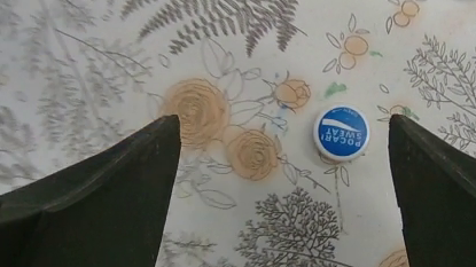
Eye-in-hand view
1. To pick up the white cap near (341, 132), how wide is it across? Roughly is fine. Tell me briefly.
The physical width of the white cap near (341, 132) comes out to 3 centimeters.
